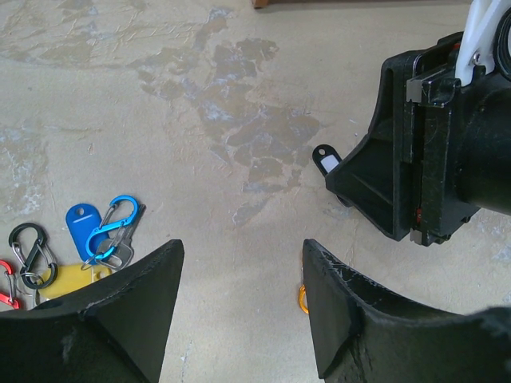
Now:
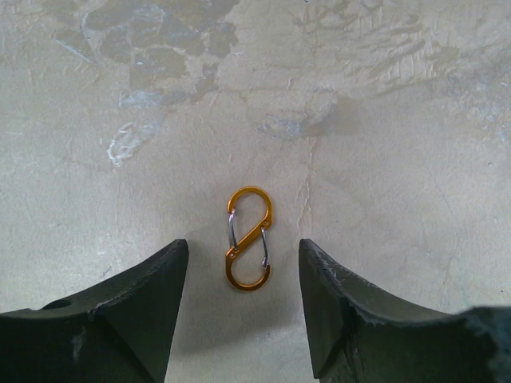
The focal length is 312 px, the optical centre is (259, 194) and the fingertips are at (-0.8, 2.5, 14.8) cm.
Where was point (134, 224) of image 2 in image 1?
[244, 264]
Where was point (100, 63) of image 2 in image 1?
[233, 165]
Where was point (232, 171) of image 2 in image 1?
[305, 236]
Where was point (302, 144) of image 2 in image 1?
[349, 223]
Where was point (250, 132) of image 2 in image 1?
[318, 213]
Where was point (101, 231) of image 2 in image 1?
[223, 266]
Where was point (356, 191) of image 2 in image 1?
[383, 256]
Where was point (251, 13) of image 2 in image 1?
[323, 141]
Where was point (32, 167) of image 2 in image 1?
[188, 223]
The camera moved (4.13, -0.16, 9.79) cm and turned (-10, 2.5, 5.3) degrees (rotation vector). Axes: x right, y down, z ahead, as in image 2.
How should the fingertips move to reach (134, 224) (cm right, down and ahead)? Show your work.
Same point in image 1: (244, 264)
Lens distortion: small
Without the rotation = (244, 264) rotated by (10, -2.5, -5.3) degrees = (235, 210)
Parallax in x = 235 - 134 = 101 px
Pixels from centre = 235 - 259 = -24 px
Depth = (focal length * move right - pixels from centre * move ahead) / parallax = (312 * 4.13 - (-24) * 9.79) / 101 = (1288.56 - (-234.96)) / 101 = 1523.52 / 101 = 15.1 cm
Right of the camera = (x - centre x) * depth / focal length = (134 - 259) * 15.1 / 312 = -6.0 cm
Down from the camera = (y - centre y) * depth / focal length = (224 - 194) * 15.1 / 312 = 1.5 cm
Offset = (right, down, depth) - fingertips = (-6.0, 1.5, 15.1) - (-0.8, 2.5, 14.8) = (-5.2, -1.0, 0.3) cm
Between the fingers? no
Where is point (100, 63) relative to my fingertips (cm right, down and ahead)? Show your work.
Same point in image 1: (233, 165)
Lens distortion: small
Without the rotation = (233, 165) rotated by (10, -2.5, -5.3) degrees = (213, 112)
Parallax in x = 213 - 100 = 113 px
Pixels from centre = 213 - 259 = -46 px
Depth = (focal length * move right - pixels from centre * move ahead) / parallax = (312 * 4.13 - (-46) * 9.79) / 113 = (1288.56 - (-450.34)) / 113 = 1738.9 / 113 = 15.4 cm
Right of the camera ≈ -8.0 cm
Down from the camera ≈ -6.6 cm
Offset = (right, down, depth) - fingertips = (-8.0, -6.6, 15.4) - (-0.8, 2.5, 14.8) = (-7.2, -9.1, 0.6) cm
Between the fingers? no
